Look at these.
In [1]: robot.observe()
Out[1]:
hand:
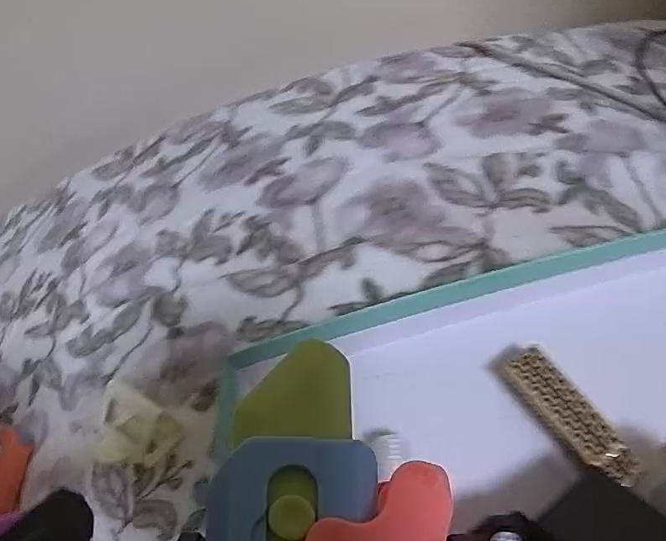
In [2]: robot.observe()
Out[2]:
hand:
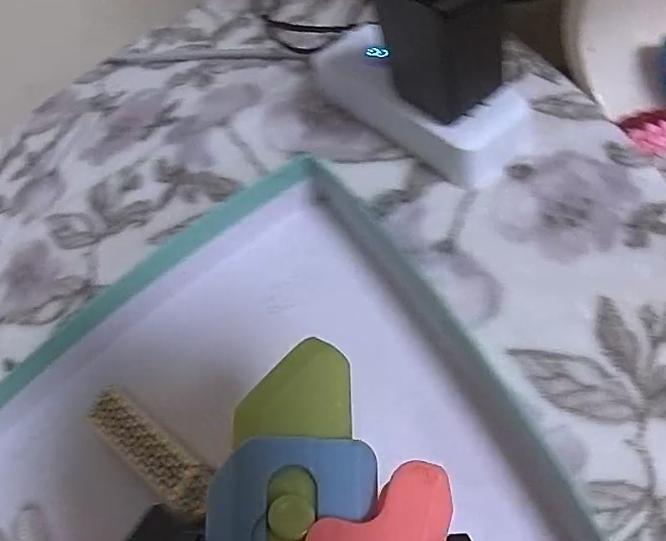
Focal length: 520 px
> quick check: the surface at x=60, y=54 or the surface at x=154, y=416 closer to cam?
The nearer one is the surface at x=154, y=416.
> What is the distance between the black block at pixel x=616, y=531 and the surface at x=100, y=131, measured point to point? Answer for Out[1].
Estimated: 582mm.
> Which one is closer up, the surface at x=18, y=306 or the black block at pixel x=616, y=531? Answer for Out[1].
Should be the black block at pixel x=616, y=531.
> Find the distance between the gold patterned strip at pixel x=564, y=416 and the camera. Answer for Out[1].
Around 206mm.
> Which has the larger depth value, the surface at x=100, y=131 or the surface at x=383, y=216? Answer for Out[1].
The surface at x=100, y=131 is deeper.
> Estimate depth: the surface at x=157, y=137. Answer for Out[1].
Roughly 515mm.
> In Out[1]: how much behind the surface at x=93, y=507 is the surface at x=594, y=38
Roughly 134mm farther from the camera.
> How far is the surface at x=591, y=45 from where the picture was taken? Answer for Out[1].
About 403mm from the camera.
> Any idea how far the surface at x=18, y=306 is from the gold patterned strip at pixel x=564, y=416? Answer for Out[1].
Close to 470mm.
